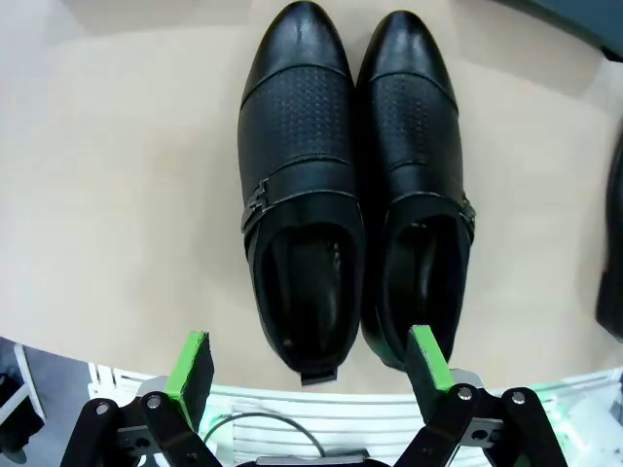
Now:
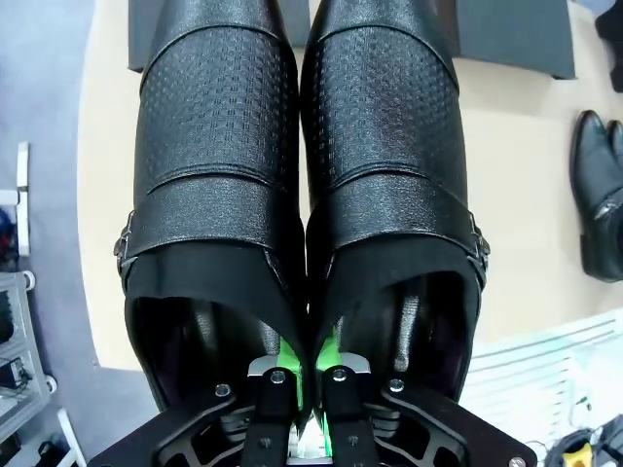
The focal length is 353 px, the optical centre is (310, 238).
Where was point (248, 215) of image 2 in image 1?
moved
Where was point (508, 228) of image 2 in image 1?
[512, 245]
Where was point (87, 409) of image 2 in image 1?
hidden
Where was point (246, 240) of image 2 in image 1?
moved
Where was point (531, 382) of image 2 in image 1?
hidden
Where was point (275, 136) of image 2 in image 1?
moved
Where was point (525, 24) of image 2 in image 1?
out of view
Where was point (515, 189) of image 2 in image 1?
[533, 192]
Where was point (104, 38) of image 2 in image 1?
out of view
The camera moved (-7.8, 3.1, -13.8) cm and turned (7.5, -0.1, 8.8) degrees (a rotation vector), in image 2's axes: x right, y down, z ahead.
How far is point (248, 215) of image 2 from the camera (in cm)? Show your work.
Match in image 1: it moved, so can't triangulate
Depth ≈ 11.4 cm
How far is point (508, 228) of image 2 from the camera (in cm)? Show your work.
Match in image 1: (512, 245)
Lens distortion: too large to triangulate
Depth ≈ 44.0 cm
